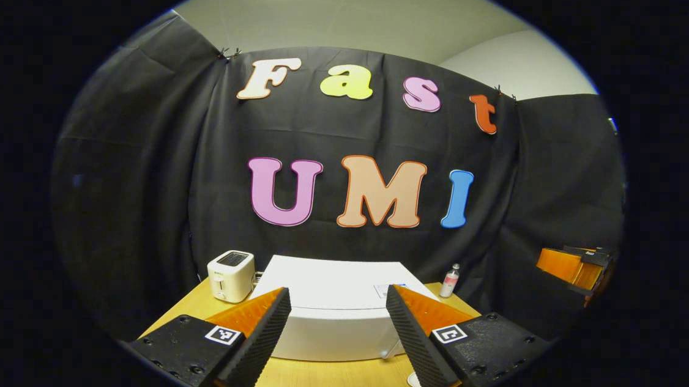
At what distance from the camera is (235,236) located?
73.2 cm

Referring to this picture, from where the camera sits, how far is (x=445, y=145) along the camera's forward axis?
2.542 ft

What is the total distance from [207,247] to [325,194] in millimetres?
623

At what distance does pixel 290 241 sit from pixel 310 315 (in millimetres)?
499

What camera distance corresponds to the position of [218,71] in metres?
0.72

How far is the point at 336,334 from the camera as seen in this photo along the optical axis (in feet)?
0.90

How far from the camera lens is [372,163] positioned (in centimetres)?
73.8

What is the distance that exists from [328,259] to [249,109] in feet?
2.70

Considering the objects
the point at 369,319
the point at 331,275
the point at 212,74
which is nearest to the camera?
the point at 369,319

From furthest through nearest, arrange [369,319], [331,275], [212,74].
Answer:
[212,74]
[331,275]
[369,319]

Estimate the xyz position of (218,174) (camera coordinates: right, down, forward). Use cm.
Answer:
(-54.9, -10.1, 72.7)

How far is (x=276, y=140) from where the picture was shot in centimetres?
74.0

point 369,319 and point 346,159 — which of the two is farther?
point 346,159

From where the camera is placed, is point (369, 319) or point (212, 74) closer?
point (369, 319)

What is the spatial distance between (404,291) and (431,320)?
0.04m

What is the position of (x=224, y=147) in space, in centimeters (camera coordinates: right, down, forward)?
(-53.5, -24.4, 73.6)

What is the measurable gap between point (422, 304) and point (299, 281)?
0.35m

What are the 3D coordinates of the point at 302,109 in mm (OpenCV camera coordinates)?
(-172, -403, 742)

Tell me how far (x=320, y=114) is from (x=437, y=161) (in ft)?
1.78

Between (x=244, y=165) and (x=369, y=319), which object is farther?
(x=244, y=165)

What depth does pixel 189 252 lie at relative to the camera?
68.5cm

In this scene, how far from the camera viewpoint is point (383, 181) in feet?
2.44

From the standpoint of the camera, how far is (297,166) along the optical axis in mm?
731
